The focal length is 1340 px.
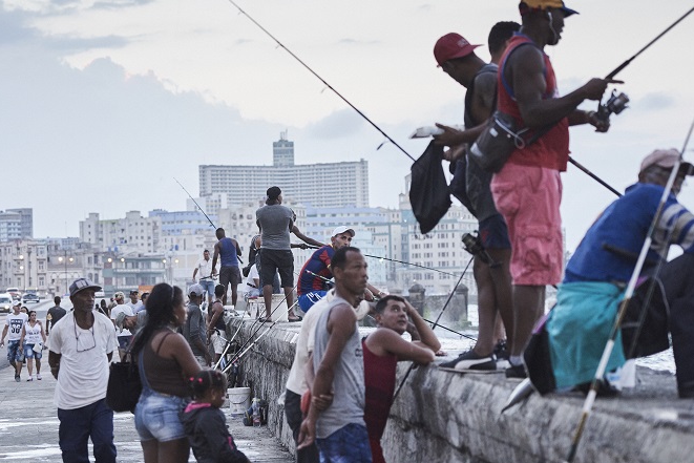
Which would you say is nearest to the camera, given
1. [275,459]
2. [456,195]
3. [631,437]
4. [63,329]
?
[631,437]

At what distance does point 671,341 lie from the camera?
516 cm

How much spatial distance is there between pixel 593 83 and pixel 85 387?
562 centimetres

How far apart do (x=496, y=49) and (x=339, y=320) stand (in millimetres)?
1680

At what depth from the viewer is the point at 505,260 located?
6956 millimetres

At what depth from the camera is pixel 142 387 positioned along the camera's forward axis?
330 inches

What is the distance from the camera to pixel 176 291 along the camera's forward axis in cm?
824

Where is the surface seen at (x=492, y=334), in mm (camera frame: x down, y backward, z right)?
(541, -7050, 765)

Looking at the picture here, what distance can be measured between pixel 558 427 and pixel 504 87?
6.22ft

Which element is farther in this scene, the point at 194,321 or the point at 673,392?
the point at 194,321

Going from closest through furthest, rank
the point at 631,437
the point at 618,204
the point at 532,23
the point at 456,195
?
the point at 631,437, the point at 618,204, the point at 532,23, the point at 456,195

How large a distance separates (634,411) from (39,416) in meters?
15.4

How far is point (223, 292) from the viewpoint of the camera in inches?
859

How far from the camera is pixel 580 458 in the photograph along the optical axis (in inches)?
181

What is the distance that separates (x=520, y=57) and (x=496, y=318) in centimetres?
164

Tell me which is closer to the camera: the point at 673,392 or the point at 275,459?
the point at 673,392

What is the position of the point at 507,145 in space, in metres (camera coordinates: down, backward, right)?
(-0.39, -6.14, 0.73)

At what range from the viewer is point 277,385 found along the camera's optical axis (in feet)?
47.8

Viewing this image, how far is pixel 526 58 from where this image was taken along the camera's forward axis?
599 cm

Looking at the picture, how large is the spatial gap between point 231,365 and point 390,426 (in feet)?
34.7

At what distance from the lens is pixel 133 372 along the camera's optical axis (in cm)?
853

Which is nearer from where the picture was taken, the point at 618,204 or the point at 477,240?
the point at 618,204

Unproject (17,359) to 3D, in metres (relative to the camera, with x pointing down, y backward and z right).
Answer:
(2.72, -28.07, -7.01)
